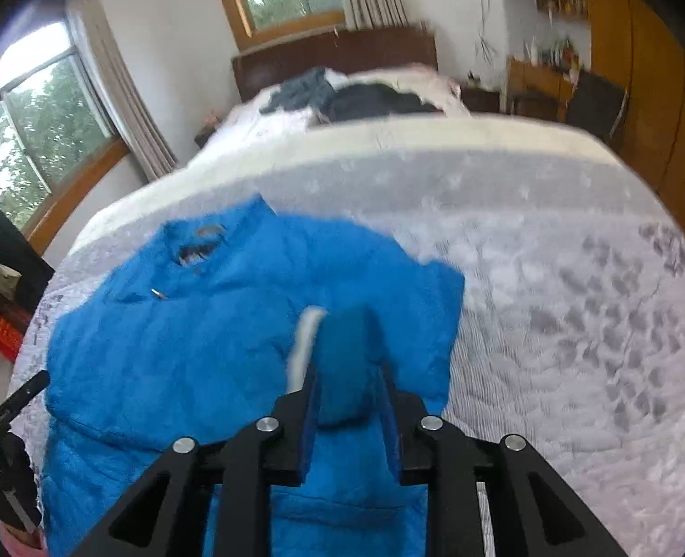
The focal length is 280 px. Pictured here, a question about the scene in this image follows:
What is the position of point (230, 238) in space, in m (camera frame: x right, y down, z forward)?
(-0.121, -0.045, 0.287)

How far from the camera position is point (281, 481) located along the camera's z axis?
0.06 meters

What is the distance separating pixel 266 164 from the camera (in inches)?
17.22

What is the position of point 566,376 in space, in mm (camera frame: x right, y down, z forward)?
(165, 68, 147)

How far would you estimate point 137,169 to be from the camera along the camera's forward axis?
155.1 centimetres

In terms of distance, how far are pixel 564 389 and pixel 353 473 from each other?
0.519 ft

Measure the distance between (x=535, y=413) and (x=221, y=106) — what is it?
3.11 m

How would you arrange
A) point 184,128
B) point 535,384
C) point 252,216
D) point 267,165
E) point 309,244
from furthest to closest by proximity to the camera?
point 184,128, point 267,165, point 252,216, point 309,244, point 535,384

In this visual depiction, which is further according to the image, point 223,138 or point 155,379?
point 223,138

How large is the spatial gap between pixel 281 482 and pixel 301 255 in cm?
19.3

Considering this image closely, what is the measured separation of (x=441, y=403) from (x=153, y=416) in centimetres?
19.0

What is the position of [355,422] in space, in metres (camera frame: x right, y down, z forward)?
(0.007, 0.076, 0.135)

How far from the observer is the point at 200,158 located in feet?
5.07

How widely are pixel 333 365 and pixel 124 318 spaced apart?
0.23 m

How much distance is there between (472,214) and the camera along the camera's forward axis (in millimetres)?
263

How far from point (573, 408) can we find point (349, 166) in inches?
14.60

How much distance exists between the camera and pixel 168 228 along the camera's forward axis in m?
0.34

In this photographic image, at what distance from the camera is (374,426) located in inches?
5.17

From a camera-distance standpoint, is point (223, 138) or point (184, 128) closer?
point (223, 138)

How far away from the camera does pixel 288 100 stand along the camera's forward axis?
1.75 meters

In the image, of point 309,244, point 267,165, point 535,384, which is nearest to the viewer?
point 535,384

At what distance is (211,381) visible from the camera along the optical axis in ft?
0.52

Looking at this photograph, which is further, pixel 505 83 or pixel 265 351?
pixel 505 83
